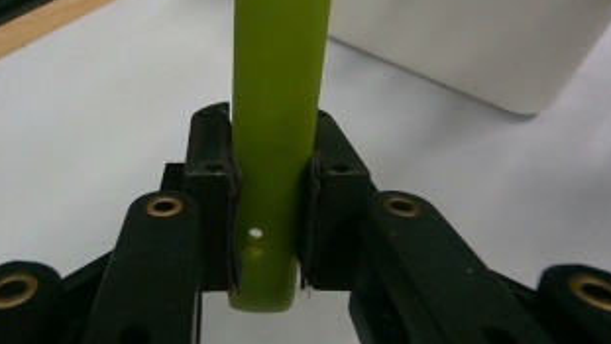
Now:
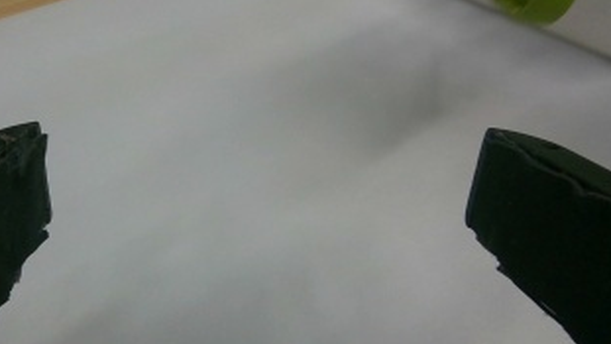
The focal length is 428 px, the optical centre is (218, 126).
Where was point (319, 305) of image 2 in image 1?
out of view
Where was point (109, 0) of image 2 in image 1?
out of view
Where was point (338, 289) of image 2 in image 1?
out of view
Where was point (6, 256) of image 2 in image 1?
on the gripper
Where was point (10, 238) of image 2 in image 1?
on the gripper
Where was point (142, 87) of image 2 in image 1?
out of view
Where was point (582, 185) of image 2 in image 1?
on the gripper
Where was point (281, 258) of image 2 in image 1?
out of view
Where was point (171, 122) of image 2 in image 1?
out of view
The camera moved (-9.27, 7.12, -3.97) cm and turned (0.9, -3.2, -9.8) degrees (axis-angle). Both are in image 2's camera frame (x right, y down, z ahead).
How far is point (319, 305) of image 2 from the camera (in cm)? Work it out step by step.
Match in image 1: out of view, so can't triangulate
Depth: about 18.9 cm
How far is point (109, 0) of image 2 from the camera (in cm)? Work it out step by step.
Match in image 1: out of view, so can't triangulate
Depth: about 39.4 cm
